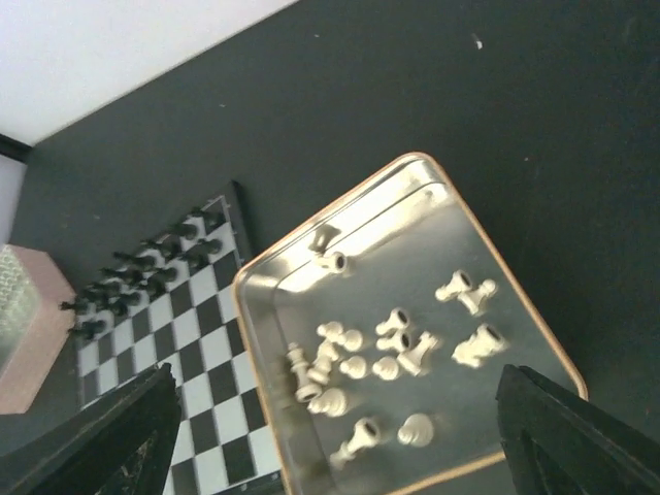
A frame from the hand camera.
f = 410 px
[request] What's the distance from my viewpoint to point (558, 268), in cm?
[reply] 25.4
[request] Give the depth of point (20, 58) relative to the camera. (in cm)
[reply] 57.9
[request] Which sits closer to the camera, point (461, 479) or point (266, 443), in this frame?
[reply] point (461, 479)
[request] Check the photo: how much farther is point (77, 63) than point (411, 246), in cm?
[reply] 28.2
[request] How far is point (460, 281) from where the picture was taken, in cm?
[reply] 26.7
